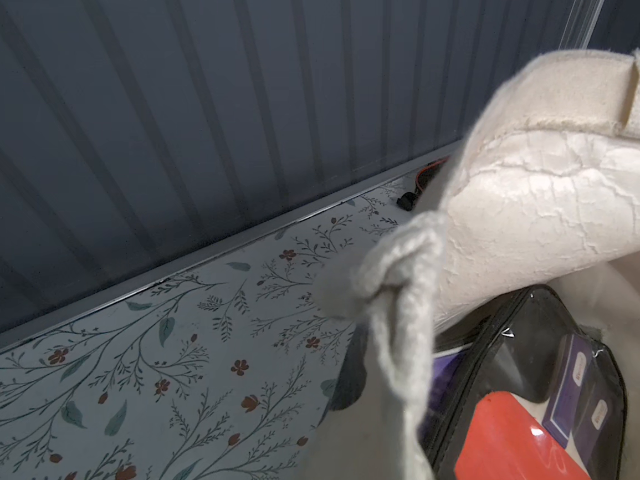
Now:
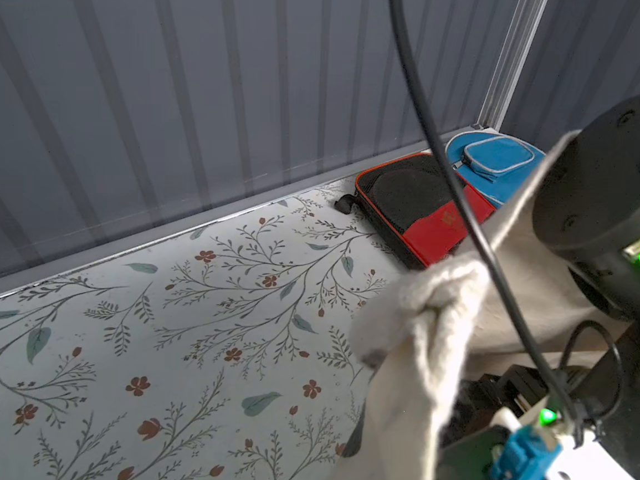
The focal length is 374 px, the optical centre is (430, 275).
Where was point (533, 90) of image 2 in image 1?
hidden
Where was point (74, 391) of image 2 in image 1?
[194, 370]
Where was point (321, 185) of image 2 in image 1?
[385, 184]
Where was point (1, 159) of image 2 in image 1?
[135, 182]
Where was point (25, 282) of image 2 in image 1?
[154, 279]
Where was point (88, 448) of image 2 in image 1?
[206, 416]
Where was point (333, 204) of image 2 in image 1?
[395, 202]
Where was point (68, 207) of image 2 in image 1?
[182, 217]
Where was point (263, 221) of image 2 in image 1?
[334, 220]
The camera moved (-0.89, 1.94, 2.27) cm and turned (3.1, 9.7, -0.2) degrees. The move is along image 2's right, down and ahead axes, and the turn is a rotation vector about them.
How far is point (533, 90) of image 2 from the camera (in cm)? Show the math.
Match in image 1: hidden, so can't triangulate
Estimated depth ≈ 75.3 cm
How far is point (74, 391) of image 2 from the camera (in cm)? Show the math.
Match in image 1: (194, 370)
Lens distortion: small, but non-square pixels can throw off triangulation
Estimated depth ≈ 30.4 cm
